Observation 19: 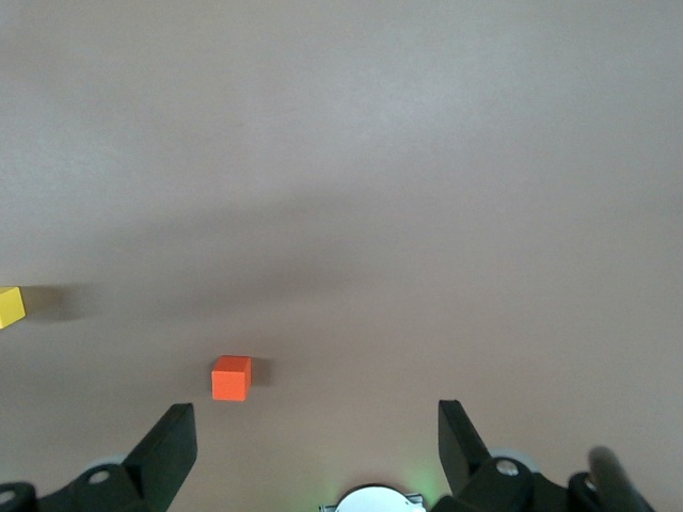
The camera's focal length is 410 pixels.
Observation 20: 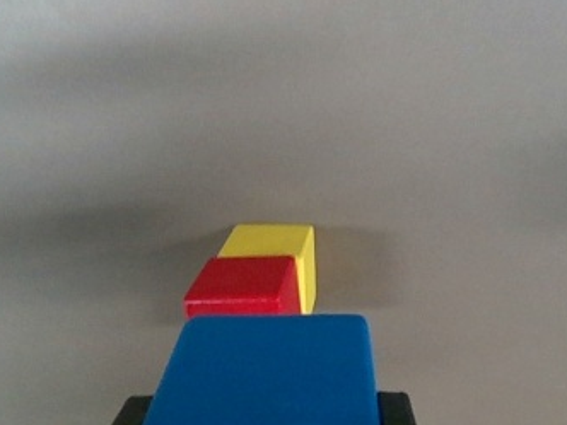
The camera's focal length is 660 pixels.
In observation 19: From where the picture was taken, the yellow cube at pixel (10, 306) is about 0.609 m away.
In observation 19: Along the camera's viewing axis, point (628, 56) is 0.552 m out.
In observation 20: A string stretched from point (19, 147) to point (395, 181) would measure 0.235 m.
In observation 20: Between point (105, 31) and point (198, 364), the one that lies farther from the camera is point (105, 31).
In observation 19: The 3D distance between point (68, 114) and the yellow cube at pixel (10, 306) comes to 0.298 m.
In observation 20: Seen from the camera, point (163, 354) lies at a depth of 0.458 m.
